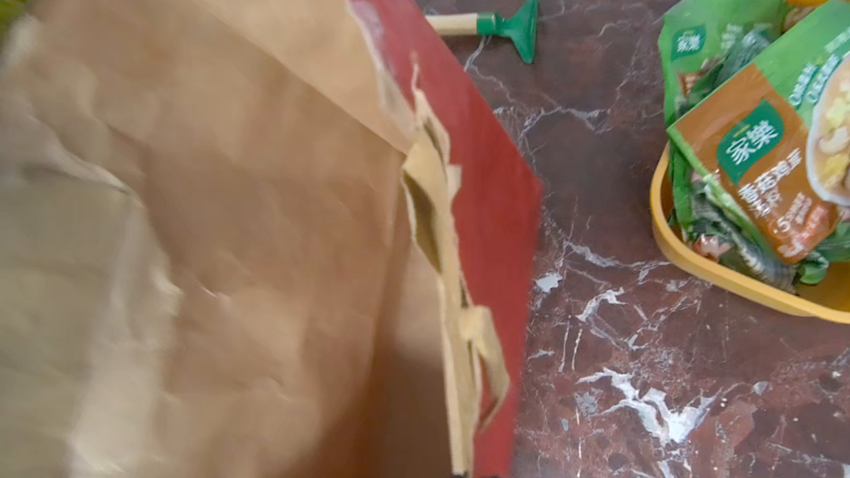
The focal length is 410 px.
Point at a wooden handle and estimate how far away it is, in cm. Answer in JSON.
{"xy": [451, 21], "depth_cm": 41.4}
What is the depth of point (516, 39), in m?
0.41
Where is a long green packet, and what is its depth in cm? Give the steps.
Pixel: (707, 23)
Opposite edges: (678, 3), (726, 61)
Size in pixels = sqrt((726 - 678)^2 + (61 - 3)^2) = 75 px
Actual size: about 5.4 cm
Distance from the camera = focal length * actual size / size in pixels = 410 * 5.4 / 75 = 29.5 cm
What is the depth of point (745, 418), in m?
0.30
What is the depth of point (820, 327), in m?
0.30
